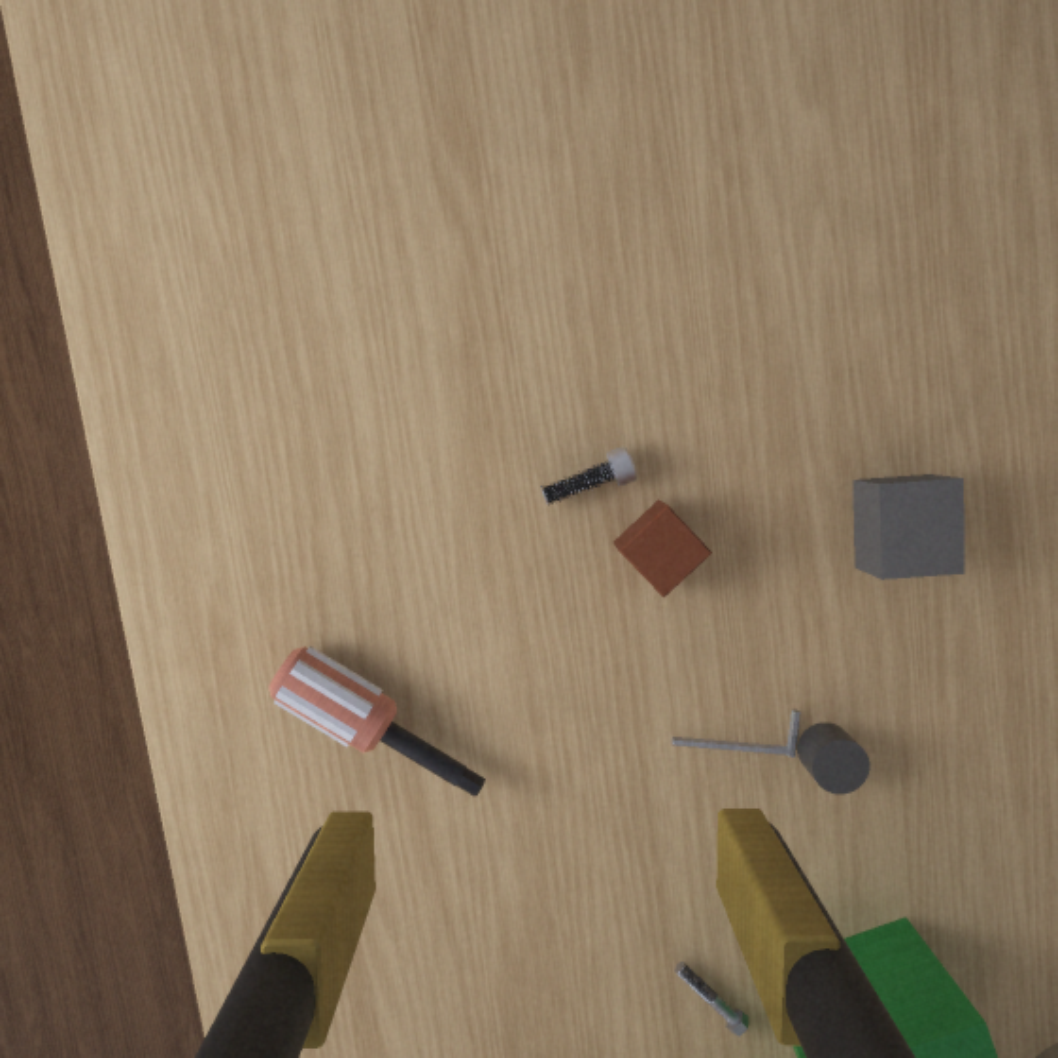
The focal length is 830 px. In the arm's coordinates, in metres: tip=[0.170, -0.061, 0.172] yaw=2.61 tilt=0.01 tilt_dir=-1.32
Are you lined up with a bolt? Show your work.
Bolt: at (594, 477)
Spot straight below the gripper: (539, 598)
Gap right in the image ≈ 0.022 m
Gap up in the image ≈ 0.053 m
Image right, in the arm's axes = (cos(yaw), sin(yaw)) = (cos(2.61), sin(2.61)) = (-0.862, 0.507)
Image up, in the arm's axes = (-sin(yaw), cos(yaw)) = (-0.507, -0.862)
Move = gap right * image right + gap up * image up = 0.022 * (-0.862, 0.507) + 0.053 * (-0.507, -0.862) = (-0.046, -0.035) m
Target = tip + move = (0.170, -0.061) + (-0.046, -0.035) = (0.124, -0.096) m
Length of the move = sqrt((-0.046)^2 + (-0.035)^2) = 0.058 m
Lined up (within 0.02 m)? 0.058 >= 0.02, so no
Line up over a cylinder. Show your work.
Cylinder: at (834, 758)
Spot straight below the gripper: (539, 598)
Gap right in the image ≈ 0.122 m
Gap up in the image ≈ -0.065 m
Image right, in the arm's axes = (cos(yaw), sin(yaw)) = (cos(2.61), sin(2.61)) = (-0.862, 0.507)
Image up, in the arm's axes = (-sin(yaw), cos(yaw)) = (-0.507, -0.862)
Move = gap right * image right + gap up * image up = 0.122 * (-0.862, 0.507) + (-0.065) * (-0.507, -0.862) = (-0.072, 0.118) m
Target = tip + move = (0.170, -0.061) + (-0.072, 0.118) = (0.098, 0.057) m
Length of the move = sqrt((-0.072)^2 + 0.118^2) = 0.138 m
Lined up to begin with (within 0.02 m)? 0.138 >= 0.02, so no
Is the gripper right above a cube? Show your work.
Cube: at (662, 548)
Spot straight below the gripper: (539, 598)
Gap right in the image ≈ 0.049 m
Gap up in the image ≈ 0.025 m
Image right, in the arm's axes = (cos(yaw), sin(yaw)) = (cos(2.61), sin(2.61)) = (-0.862, 0.507)
Image up, in the arm's axes = (-sin(yaw), cos(yaw)) = (-0.507, -0.862)
Move = gap right * image right + gap up * image up = 0.049 * (-0.862, 0.507) + 0.025 * (-0.507, -0.862) = (-0.055, 0.003) m
Target = tip + move = (0.170, -0.061) + (-0.055, 0.003) = (0.115, -0.058) m
Length of the move = sqrt((-0.055)^2 + 0.003^2) = 0.055 m
Lined up (within 0.02 m)? 0.055 >= 0.02, so no
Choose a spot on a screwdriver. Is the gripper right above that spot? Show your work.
Screwdriver: at (358, 713)
Spot straight below the gripper: (539, 598)
Gap right in the image ≈ -0.076 m
Gap up in the image ≈ -0.042 m
Image right, in the arm's axes = (cos(yaw), sin(yaw)) = (cos(2.61), sin(2.61)) = (-0.862, 0.507)
Image up, in the arm's axes = (-sin(yaw), cos(yaw)) = (-0.507, -0.862)
Move = gap right * image right + gap up * image up = -0.076 * (-0.862, 0.507) + (-0.042) * (-0.507, -0.862) = (0.087, -0.002) m
Target = tip + move = (0.170, -0.061) + (0.087, -0.002) = (0.257, -0.063) m
Length of the move = sqrt(0.087^2 + (-0.002)^2) = 0.087 m
Lined up (within 0.02 m)? 0.087 >= 0.02, so no
